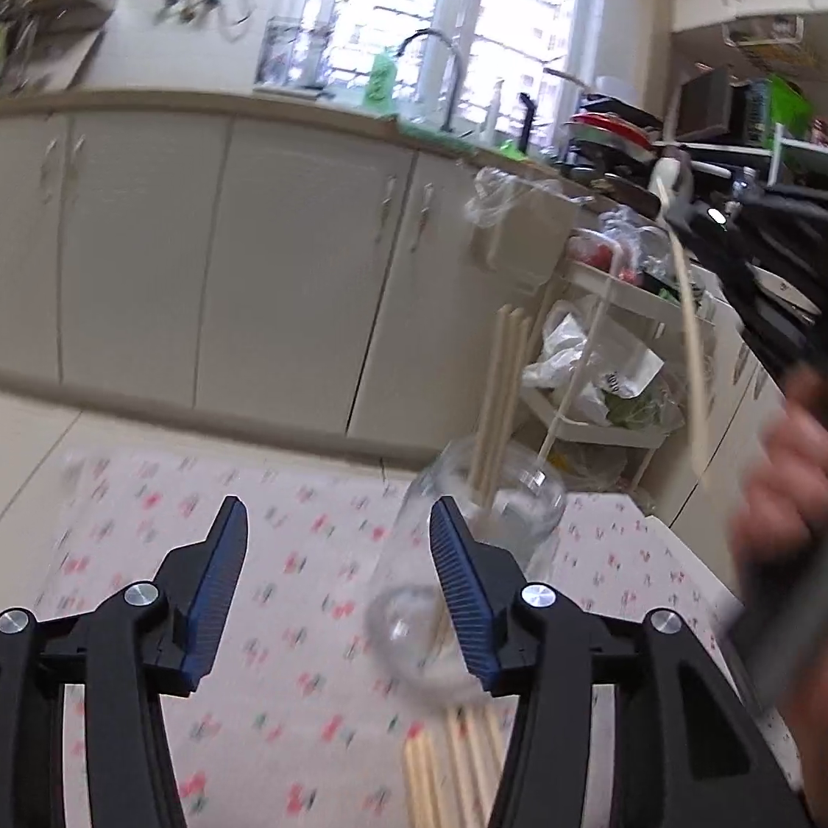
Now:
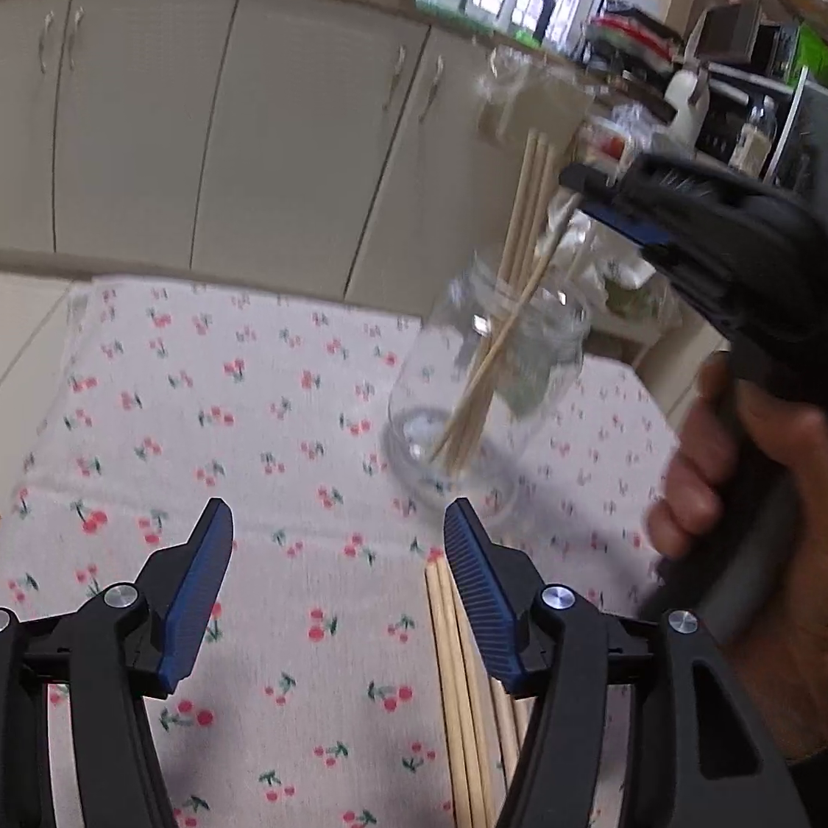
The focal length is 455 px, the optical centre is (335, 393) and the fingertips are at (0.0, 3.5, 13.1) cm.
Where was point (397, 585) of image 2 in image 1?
[374, 764]
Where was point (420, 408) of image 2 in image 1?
[405, 585]
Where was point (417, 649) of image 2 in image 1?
[391, 820]
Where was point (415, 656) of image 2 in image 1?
[389, 826]
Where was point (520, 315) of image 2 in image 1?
[487, 514]
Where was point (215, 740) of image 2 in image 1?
out of view
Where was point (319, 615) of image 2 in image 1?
[297, 791]
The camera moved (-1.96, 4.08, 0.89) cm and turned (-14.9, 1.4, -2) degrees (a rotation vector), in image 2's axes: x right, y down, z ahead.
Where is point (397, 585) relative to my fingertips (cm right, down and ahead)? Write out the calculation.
Same point in image 1: (374, 764)
Lens distortion: large, but it mostly cancels out here
Corrected for the turn = (374, 764) rotated by (14.9, -1.4, 2) degrees = (349, 599)
Disparity in x = 349 − 397 = -48 px
Pixels from centre = 349 − 335 = 14 px
Depth = (focal length × move right − pixels from centre × move ahead) / disparity = (455 × (-1.96) − 14 × 0.89) / (-48) = (-891.8 − 12.46) / (-48) = -904.26 / (-48) = 18.8 cm
Right of the camera ≈ 2.8 cm
Down from the camera ≈ 8.6 cm
Offset = (right, down, depth) − fingertips = (2.8, 8.6, 18.8) − (0.0, 3.5, 13.1) = (2.8, 5.1, 5.7) cm
Would the fingertips close on that exact spot? no
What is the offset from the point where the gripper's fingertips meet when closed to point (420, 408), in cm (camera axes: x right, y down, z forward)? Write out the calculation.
Same point in image 1: (405, 585)
Lens distortion: too large to triangulate
Estimated depth ≈ 23.8 cm
Right of the camera = (x − centre x) × depth / focal length = (420 − 335) × 23.8 / 455 = 4.4 cm
Down from the camera = (y − centre y) × depth / focal length = (408 − 393) × 23.8 / 455 = 0.8 cm
Offset = (right, down, depth) − fingertips = (4.4, 0.8, 23.8) − (0.0, 3.5, 13.1) = (4.4, -2.7, 10.7) cm
Would the fingertips close on that exact spot? no
